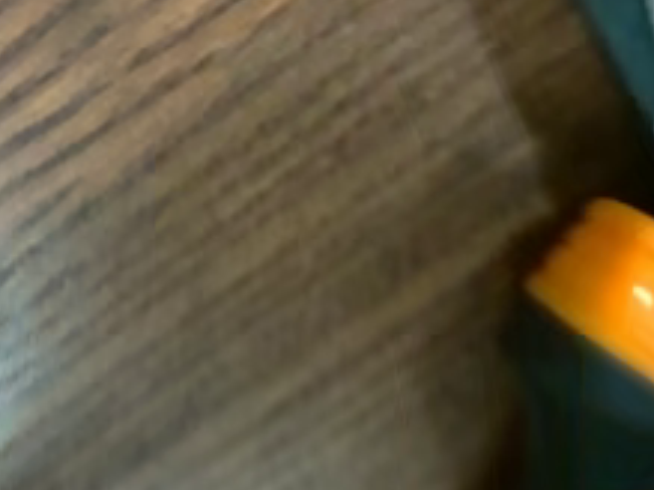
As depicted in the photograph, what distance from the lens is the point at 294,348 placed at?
0.10 metres

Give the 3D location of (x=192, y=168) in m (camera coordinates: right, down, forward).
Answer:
(-0.013, -0.007, 0.095)

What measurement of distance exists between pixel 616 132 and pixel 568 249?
1.7 cm

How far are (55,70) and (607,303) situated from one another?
2.19 inches

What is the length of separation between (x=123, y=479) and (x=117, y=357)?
1.3 centimetres

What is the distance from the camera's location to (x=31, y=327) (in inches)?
3.87

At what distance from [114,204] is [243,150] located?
0.045ft

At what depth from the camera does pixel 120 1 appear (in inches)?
3.66

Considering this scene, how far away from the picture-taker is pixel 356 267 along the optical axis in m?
0.10

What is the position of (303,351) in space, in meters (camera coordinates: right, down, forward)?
(-0.002, 0.011, 0.097)

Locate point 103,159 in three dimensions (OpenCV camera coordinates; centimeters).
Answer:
(-2.1, -0.8, 9.5)

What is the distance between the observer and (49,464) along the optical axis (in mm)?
100

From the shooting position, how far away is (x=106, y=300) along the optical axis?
0.10 m

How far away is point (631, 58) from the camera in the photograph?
0.08 meters

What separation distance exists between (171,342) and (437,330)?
0.03m

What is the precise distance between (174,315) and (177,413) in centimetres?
1.0

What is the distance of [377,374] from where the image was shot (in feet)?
0.32

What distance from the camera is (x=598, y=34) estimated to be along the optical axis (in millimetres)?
79
